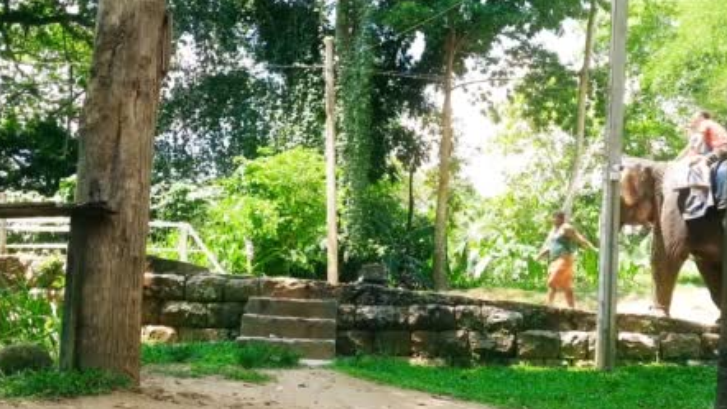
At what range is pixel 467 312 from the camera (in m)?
11.3

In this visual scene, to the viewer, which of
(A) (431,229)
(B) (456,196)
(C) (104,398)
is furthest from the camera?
(B) (456,196)

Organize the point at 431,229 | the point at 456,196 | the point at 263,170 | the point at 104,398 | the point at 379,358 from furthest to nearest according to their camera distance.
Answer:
the point at 456,196 → the point at 431,229 → the point at 263,170 → the point at 379,358 → the point at 104,398

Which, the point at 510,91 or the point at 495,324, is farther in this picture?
the point at 510,91

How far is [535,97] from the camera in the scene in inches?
879

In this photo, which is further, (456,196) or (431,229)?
(456,196)

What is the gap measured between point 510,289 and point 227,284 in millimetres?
7440

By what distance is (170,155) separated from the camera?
71.7 feet

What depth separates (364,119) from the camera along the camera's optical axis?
20018mm

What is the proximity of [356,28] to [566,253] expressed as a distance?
9.96 metres

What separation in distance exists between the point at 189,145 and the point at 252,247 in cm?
699

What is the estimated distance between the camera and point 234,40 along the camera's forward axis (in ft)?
73.1

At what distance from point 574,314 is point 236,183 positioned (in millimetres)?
8237

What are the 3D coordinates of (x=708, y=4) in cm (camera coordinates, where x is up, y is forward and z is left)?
(592, 2442, -1016)

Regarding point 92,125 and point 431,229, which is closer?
point 92,125

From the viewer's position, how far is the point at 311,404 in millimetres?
6813

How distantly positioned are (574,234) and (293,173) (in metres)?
6.45

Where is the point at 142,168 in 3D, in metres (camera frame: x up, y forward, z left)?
(0.27, 6.38, 1.66)

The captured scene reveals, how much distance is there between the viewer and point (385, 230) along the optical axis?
63.9 feet

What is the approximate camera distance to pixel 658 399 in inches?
329

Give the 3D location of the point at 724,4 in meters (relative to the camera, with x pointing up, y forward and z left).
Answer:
(5.87, 24.18, -10.55)

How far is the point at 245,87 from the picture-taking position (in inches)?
865

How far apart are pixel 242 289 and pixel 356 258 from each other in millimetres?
7683
